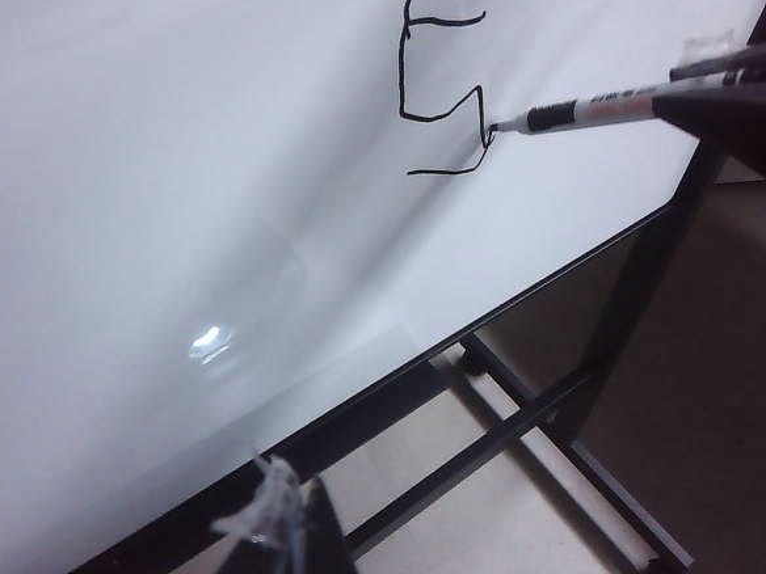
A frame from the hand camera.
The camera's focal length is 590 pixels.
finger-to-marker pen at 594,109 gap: 25.6cm
